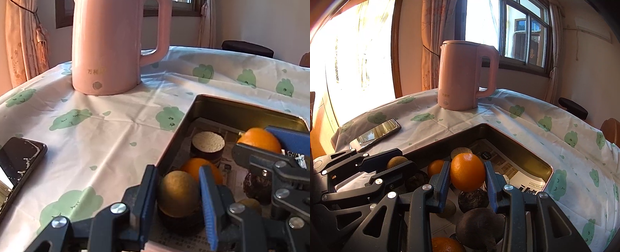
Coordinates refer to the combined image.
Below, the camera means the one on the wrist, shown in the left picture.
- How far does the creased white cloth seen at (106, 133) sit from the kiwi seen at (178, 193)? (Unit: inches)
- ~7 in
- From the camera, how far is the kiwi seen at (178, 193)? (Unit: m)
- ~0.10 m
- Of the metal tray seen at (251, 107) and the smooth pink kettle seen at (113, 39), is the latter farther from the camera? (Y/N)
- Y
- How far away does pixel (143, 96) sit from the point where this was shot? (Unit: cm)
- ~34 cm
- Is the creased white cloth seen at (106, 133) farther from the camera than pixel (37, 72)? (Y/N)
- N
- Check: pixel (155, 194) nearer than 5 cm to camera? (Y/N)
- N
